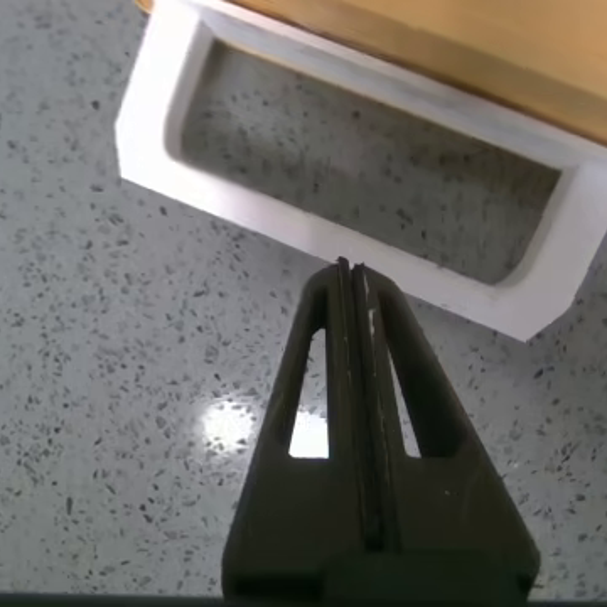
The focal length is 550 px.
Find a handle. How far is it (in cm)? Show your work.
Position in the image: (515, 306)
Edges: (132, 74), (593, 255)
Size in pixels = √((593 − 132)² + (255 − 74)²) = 495 px
Actual size ≈ 14.5 cm
Depth = focal length × actual size / size in pixels = 550 × 14.5 / 495 = 16.1 cm
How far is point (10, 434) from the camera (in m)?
0.23
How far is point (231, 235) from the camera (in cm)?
20.9
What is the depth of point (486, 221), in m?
0.20
